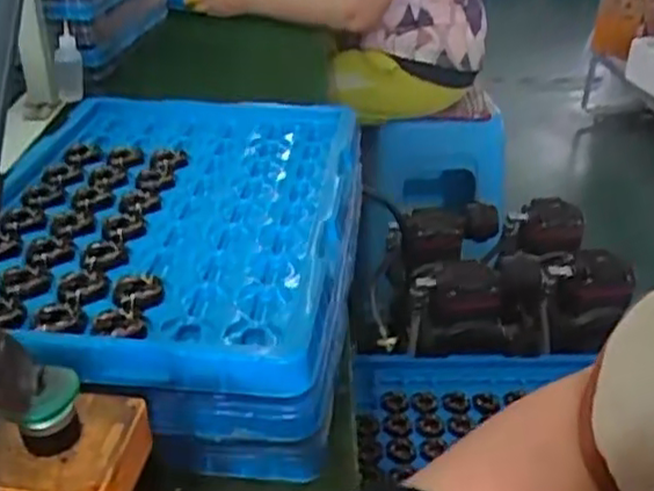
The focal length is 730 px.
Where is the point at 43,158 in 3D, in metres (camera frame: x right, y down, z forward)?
(-0.235, -0.072, 0.603)

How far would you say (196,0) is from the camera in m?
1.357

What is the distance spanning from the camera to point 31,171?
581 millimetres

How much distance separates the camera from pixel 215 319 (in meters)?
0.438

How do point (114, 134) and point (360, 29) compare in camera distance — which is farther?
point (360, 29)

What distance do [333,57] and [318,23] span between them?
18.8 centimetres

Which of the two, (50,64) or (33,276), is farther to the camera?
(50,64)

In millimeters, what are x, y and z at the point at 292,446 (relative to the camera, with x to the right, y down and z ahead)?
(-20, 116, 421)

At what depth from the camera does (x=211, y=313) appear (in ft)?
1.455

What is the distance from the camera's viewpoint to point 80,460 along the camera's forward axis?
1.194 feet

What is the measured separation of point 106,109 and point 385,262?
55.9cm

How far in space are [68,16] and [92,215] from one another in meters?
0.511

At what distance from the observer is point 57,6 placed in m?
0.922

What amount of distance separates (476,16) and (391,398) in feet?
3.123

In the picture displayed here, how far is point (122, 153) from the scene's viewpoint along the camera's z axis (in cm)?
61.9

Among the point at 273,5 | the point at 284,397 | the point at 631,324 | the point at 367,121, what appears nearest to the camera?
the point at 631,324

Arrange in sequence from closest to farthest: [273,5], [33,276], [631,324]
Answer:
[631,324] → [33,276] → [273,5]

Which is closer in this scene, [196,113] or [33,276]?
[33,276]

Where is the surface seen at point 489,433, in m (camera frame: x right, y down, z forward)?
(0.082, 0.095, 0.369)

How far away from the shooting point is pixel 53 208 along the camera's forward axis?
551 millimetres

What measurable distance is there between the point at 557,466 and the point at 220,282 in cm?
23.6

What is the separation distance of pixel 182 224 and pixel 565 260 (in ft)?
2.237

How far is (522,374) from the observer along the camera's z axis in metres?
0.915
